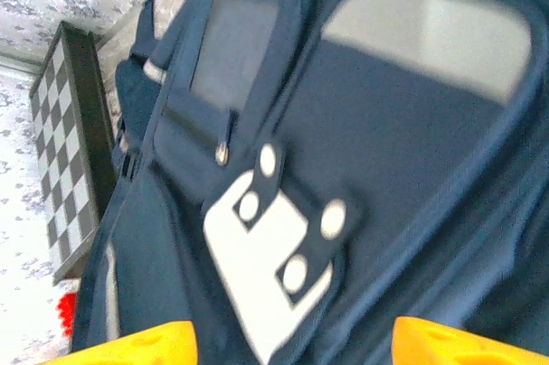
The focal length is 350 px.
Operator: Hey, is the zipper teeth within 0.38 m of your fingertips right now?
Robot: yes
Operator: Hey, is the bag at pixel column 384, row 189 within 0.2 m of your fingertips right now?
Robot: yes
